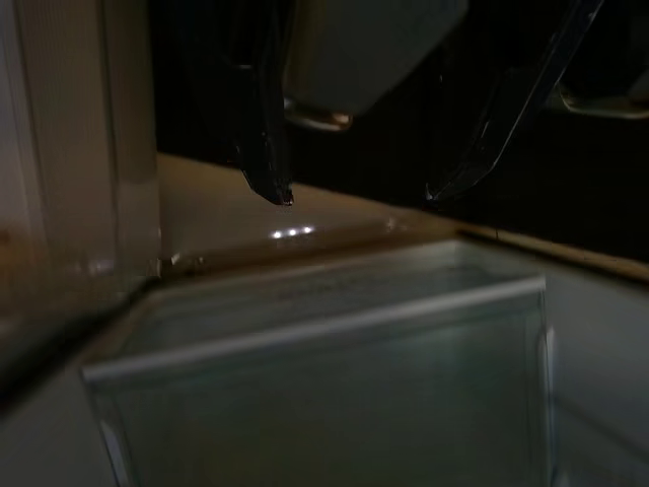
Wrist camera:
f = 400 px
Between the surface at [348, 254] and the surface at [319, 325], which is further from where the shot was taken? the surface at [348, 254]
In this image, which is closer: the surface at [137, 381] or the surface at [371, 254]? the surface at [137, 381]
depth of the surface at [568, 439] 15.7 in
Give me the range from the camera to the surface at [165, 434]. 15.4 in
